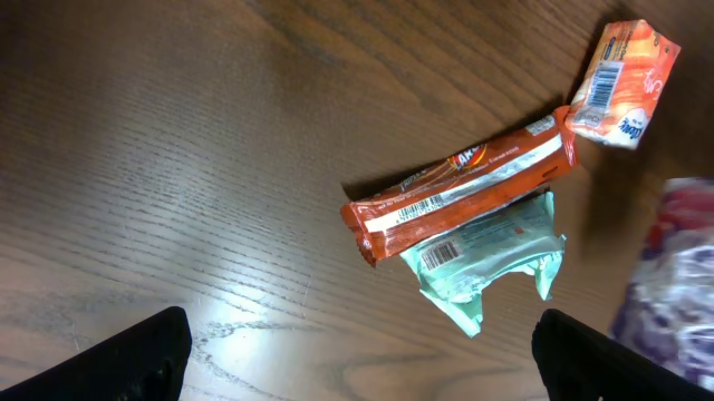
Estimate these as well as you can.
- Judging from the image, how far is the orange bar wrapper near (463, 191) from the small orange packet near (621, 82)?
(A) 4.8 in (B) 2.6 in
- A
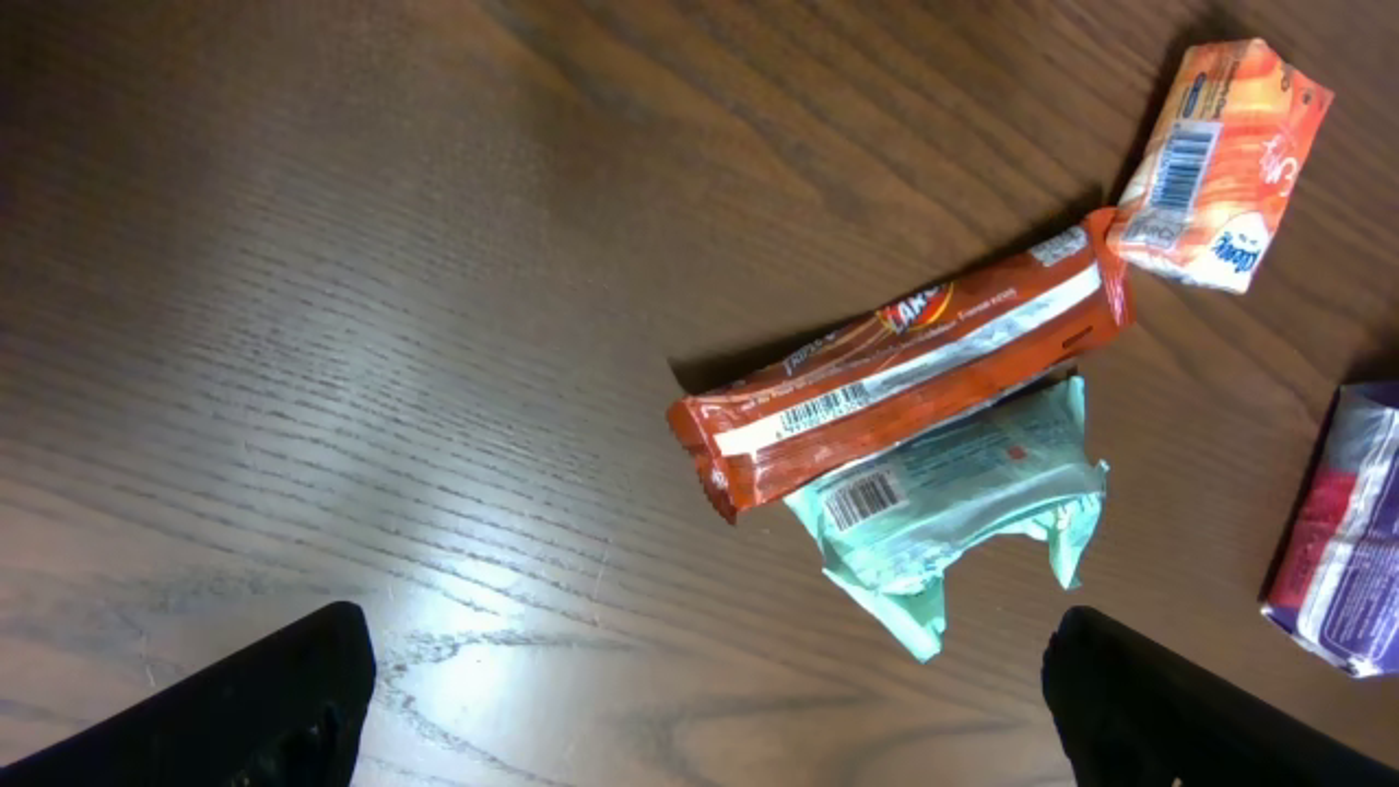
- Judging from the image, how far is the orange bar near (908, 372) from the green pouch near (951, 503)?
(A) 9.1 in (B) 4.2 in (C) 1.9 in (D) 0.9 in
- C
